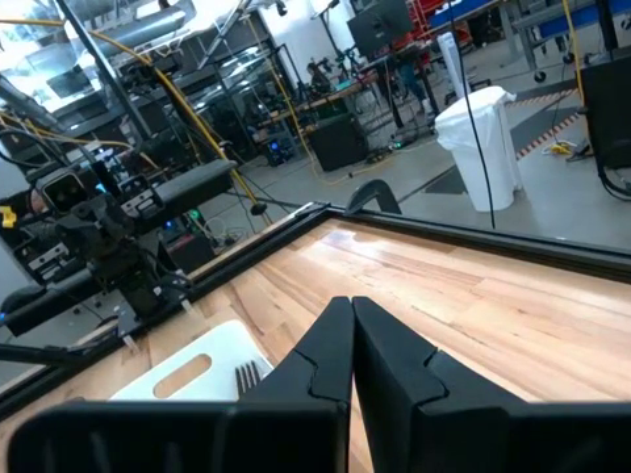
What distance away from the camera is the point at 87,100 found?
4730 mm

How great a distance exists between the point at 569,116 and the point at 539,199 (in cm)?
129.0

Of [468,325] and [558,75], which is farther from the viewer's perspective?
[558,75]

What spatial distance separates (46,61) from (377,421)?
17.904 ft

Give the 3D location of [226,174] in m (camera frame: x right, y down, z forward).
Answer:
(-0.244, -0.171, 1.178)

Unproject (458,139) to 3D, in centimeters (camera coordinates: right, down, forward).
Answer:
(76.3, -51.6, 228.5)

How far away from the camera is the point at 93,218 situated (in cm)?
56.9

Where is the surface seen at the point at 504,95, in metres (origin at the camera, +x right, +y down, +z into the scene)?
(0.992, -0.743, 2.239)

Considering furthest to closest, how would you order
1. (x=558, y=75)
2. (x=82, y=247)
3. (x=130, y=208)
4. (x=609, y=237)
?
1. (x=558, y=75)
2. (x=609, y=237)
3. (x=130, y=208)
4. (x=82, y=247)

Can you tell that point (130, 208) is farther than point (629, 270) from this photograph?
Yes

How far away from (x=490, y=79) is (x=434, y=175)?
222.5 cm

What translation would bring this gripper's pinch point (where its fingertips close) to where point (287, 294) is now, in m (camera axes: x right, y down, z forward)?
(-0.051, 0.064, 0.497)

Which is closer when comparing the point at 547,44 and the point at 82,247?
the point at 82,247

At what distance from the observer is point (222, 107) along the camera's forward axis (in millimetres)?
5305

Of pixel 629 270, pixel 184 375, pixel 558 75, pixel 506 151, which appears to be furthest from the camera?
pixel 558 75

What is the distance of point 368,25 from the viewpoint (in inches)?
149.15

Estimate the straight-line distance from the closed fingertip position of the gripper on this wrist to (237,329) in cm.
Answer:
31.0

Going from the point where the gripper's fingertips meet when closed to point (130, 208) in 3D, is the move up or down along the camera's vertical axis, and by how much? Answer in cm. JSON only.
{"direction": "up", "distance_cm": 5.8}

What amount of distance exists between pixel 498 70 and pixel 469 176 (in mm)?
3351

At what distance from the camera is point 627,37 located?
347.8 centimetres

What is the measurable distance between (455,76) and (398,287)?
4.586 meters

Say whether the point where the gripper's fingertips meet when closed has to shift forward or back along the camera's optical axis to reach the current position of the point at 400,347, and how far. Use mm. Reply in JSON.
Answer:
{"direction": "back", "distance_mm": 32}

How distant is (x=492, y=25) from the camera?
18.606 ft

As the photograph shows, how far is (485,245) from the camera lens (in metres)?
0.474

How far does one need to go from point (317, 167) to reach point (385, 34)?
173.0cm

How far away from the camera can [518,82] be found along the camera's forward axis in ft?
14.404

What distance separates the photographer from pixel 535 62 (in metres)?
4.235
